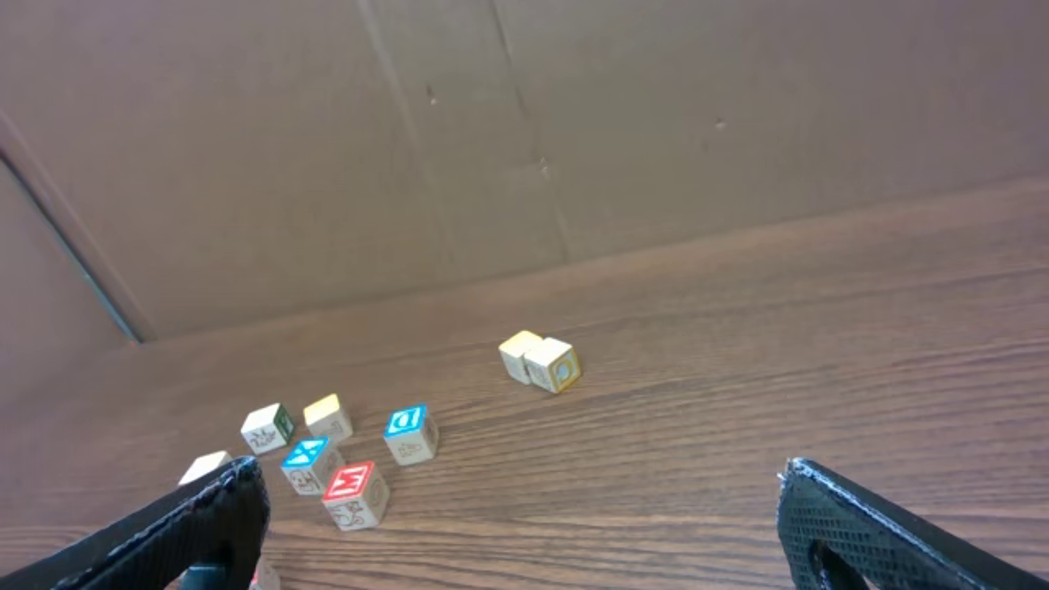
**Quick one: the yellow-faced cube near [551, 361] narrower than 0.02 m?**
No.

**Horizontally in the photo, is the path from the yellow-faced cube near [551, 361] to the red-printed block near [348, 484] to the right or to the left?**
left

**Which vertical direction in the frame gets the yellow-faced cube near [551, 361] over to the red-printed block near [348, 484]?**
down

